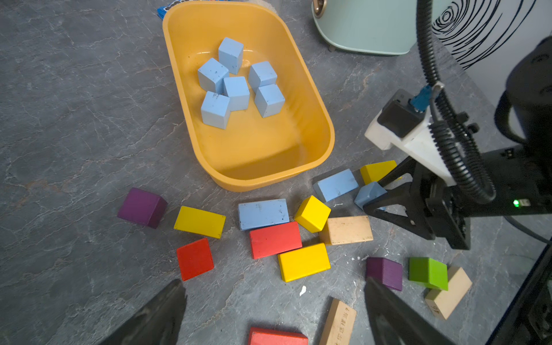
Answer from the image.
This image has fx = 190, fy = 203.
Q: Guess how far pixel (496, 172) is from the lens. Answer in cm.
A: 16.3 cm
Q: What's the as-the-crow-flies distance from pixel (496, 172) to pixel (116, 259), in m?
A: 0.360 m
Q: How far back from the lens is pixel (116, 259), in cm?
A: 19.6 cm
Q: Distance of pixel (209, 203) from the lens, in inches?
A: 9.3 in
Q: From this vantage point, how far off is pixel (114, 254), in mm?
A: 197 mm
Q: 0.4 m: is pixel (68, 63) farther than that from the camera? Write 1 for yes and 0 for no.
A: 0
